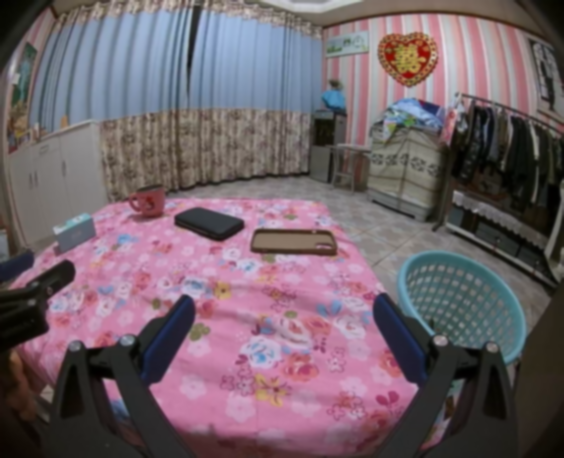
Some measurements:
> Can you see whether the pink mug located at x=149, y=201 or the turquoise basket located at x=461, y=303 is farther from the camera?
The pink mug.
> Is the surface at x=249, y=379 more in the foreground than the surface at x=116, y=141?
Yep.
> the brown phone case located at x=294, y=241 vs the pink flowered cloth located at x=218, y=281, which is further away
The brown phone case.
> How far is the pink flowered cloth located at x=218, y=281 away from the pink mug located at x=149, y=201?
32.3 centimeters.
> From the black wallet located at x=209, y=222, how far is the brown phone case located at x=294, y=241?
17.0 centimeters.
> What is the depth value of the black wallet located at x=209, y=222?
41.4 centimeters.
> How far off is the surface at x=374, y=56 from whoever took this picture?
195.2 centimeters.
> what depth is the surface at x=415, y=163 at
167.7 centimeters.
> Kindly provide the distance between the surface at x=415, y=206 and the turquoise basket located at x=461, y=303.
180.8 centimeters.
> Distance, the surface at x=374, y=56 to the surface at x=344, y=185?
186.5 centimeters.
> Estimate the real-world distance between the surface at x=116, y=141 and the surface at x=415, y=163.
297.4 centimeters.
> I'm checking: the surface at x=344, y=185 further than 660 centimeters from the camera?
Nope.
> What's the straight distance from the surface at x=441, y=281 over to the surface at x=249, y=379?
36.9 centimeters.
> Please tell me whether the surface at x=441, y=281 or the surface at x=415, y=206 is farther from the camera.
The surface at x=415, y=206.
